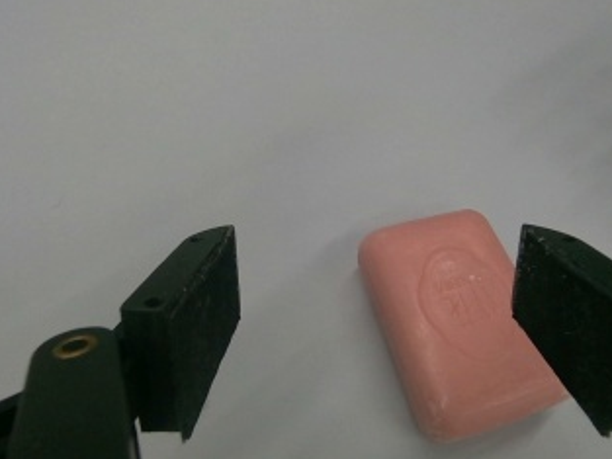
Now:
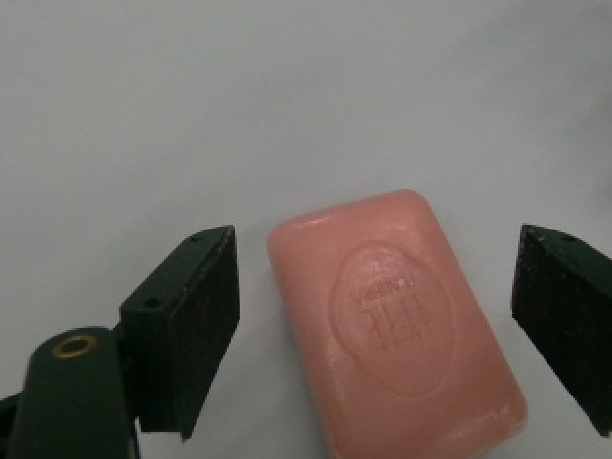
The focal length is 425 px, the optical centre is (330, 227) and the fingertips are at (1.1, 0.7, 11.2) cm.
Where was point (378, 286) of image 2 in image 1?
[455, 280]
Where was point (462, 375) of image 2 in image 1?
[525, 348]
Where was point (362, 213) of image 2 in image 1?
[437, 225]
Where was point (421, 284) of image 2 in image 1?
[487, 279]
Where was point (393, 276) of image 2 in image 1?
[466, 272]
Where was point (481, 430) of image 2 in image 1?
[543, 389]
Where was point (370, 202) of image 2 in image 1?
[442, 217]
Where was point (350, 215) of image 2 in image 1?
[428, 226]
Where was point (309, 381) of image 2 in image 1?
[400, 353]
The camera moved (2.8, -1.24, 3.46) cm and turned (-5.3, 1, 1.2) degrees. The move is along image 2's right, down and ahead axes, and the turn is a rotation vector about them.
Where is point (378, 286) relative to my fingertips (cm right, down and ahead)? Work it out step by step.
Match in image 1: (455, 280)
Lens distortion: small
Without the rotation = (455, 280) rotated by (5.3, -1, -1.2) degrees = (447, 238)
Shift in x = 447 - 378 = 69 px
Pixels from centre = 447 - 330 = 117 px
Depth = (focal length * move right - pixels from centre * move ahead) / shift = (425 * 2.8 - 117 * 3.46) / 69 = (1190 - 404.82) / 69 = 785.18 / 69 = 11.4 cm
Right of the camera = (x - centre x) * depth / focal length = (378 - 330) * 11.4 / 425 = 1.3 cm
Down from the camera = (y - centre y) * depth / focal length = (286 - 227) * 11.4 / 425 = 1.6 cm
From the fingertips = (right, down, depth) - fingertips = (1.3, 1.6, 11.4) - (1.1, 0.7, 11.2) = (0.2, 0.9, 0.2) cm
Between the fingers? yes
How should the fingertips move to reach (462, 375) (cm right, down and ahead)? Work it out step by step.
Match in image 1: (525, 348)
Lens distortion: small
Without the rotation = (525, 348) rotated by (5.3, -1, -1.2) degrees = (514, 302)
Shift in y = 302 - 375 = -73 px
Pixels from centre = 302 - 227 = 75 px
Depth = (focal length * move down - pixels from centre * move ahead) / shift = (425 * (-1.24) - 75 * 3.46) / (-73) = (-527 - 259.5) / (-73) = -786.5 / (-73) = 10.8 cm
Right of the camera = (x - centre x) * depth / focal length = (462 - 330) * 10.8 / 425 = 3.4 cm
Down from the camera = (y - centre y) * depth / focal length = (375 - 227) * 10.8 / 425 = 3.8 cm
From the fingertips = (right, down, depth) - fingertips = (3.4, 3.8, 10.8) - (1.1, 0.7, 11.2) = (2.3, 3.1, -0.4) cm
Between the fingers? no
